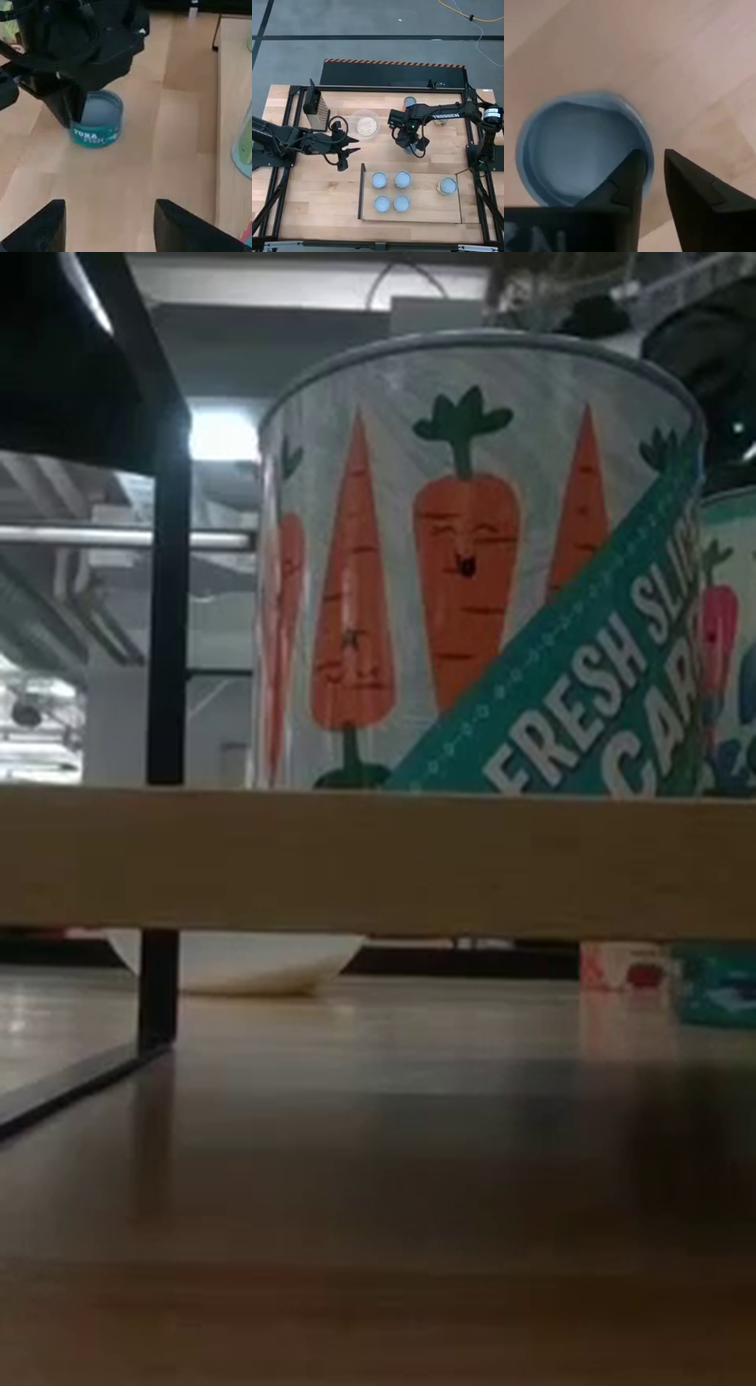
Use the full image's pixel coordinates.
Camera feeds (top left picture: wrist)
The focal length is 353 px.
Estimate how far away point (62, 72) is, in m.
0.258
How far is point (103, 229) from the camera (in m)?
0.329
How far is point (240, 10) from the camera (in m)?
0.540
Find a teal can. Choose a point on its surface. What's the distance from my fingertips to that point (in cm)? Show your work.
Where the fingertips would meet: at (108, 212), depth ≈ 11.0 cm
Teal can: at (97, 124), depth ≈ 37.8 cm
Forward = object depth - fingertip depth = 37.8 - 11.0 = 26.8 cm
Right of the fingertips ≈ 1.3 cm
Down from the fingertips ≈ -4.8 cm
Total distance = √(forward² + right² + down²) = √(26.8² + 1.3² + (-4.8)²) = 27.3 cm
